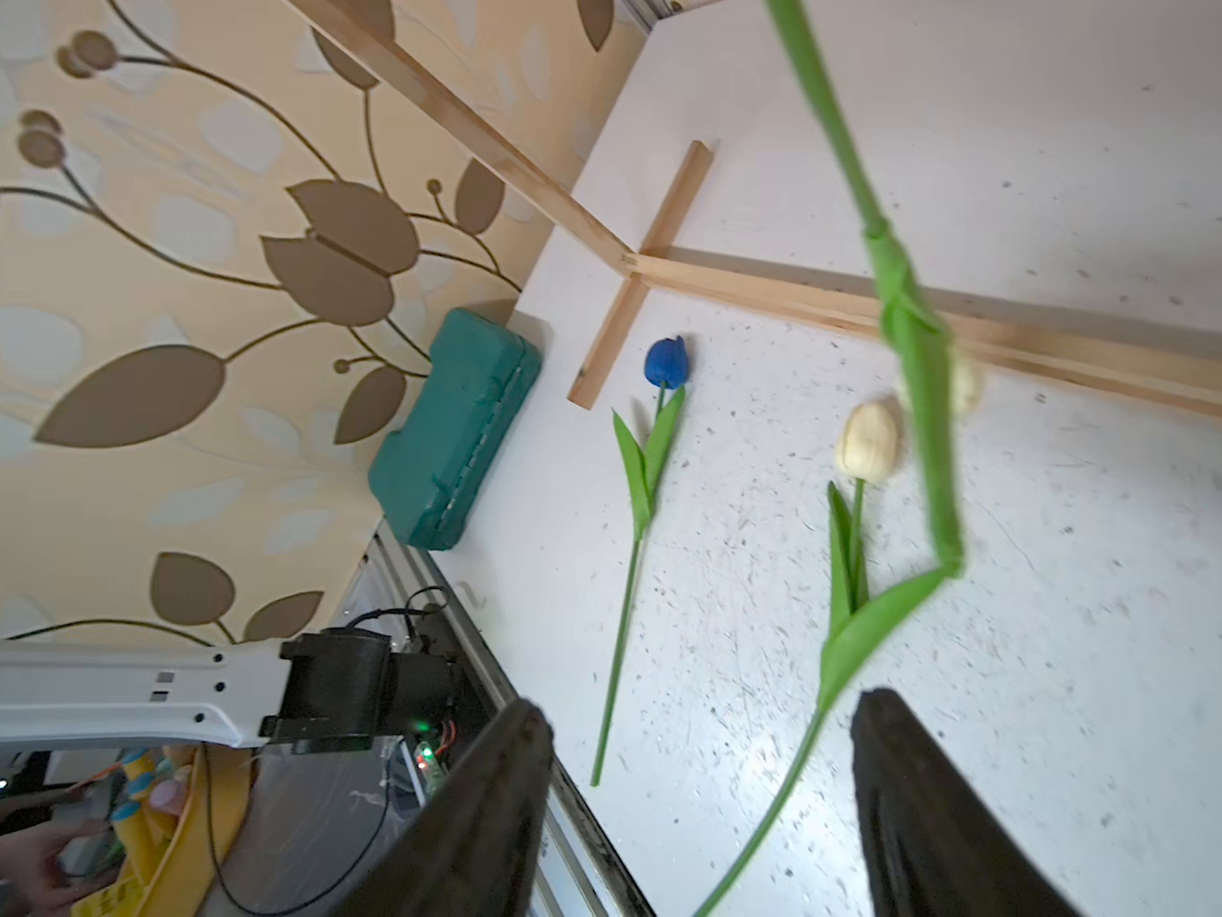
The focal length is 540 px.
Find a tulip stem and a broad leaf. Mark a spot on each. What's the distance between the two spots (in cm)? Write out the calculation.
Tulip stem: pixel (626, 611), depth ≈ 42.4 cm
Broad leaf: pixel (632, 456), depth ≈ 45.6 cm
Difference across the image ≈ 11.1 cm
Depth difference = 45.6 - 42.4 = 3.2 cm
Distance = sqrt(difference across the image^2 + depth difference^2) = sqrt(11.1^2 + 3.2^2) = 11.6 cm
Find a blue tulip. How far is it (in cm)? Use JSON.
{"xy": [664, 358], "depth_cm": 45.7}
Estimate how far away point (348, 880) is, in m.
0.532
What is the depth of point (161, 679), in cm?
37.9
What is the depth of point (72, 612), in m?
0.576
